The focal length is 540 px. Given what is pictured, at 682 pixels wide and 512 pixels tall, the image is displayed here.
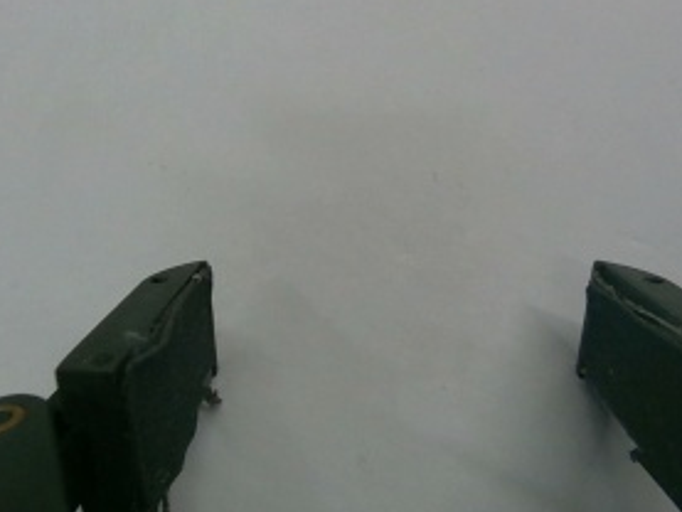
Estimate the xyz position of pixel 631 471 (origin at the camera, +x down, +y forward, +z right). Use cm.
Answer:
(4.3, 10.4, 5.8)

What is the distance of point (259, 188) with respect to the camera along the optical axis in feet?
0.444

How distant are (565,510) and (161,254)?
0.102m

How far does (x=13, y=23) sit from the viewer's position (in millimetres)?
166

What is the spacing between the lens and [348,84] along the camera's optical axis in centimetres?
15.2

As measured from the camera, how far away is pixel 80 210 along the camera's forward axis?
0.133 metres

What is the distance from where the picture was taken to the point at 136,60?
0.157 meters

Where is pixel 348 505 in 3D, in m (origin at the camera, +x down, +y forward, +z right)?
(0.048, 0.101, 0.001)

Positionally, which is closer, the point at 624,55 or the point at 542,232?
the point at 542,232

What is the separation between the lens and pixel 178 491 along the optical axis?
102mm

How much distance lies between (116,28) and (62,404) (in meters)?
0.137

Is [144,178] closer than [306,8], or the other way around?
[144,178]

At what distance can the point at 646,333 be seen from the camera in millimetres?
76

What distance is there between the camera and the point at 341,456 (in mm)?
105

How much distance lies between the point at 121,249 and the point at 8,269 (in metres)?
0.026

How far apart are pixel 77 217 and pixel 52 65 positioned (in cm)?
5.6

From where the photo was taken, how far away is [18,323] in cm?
11.9

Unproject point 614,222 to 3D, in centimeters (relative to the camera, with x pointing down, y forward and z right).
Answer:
(-0.8, 13.0, 6.8)

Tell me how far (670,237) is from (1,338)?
15.7 centimetres

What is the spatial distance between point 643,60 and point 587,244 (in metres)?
0.070

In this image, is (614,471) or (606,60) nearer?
(614,471)

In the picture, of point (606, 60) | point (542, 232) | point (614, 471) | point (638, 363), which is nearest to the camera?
point (638, 363)

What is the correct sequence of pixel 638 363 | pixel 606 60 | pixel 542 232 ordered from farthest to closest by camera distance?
pixel 606 60, pixel 542 232, pixel 638 363
